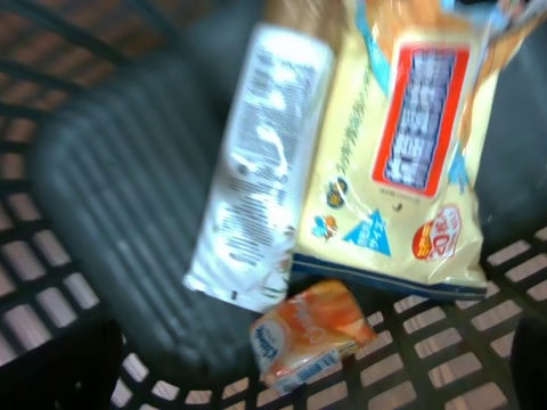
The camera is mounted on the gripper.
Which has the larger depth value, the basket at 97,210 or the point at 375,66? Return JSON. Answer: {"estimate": "basket at 97,210"}
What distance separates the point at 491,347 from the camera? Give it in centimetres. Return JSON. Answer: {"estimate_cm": 18.3}
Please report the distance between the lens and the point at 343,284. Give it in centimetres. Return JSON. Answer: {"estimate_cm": 26.0}
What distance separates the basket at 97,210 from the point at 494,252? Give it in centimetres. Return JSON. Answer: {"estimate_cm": 29.0}
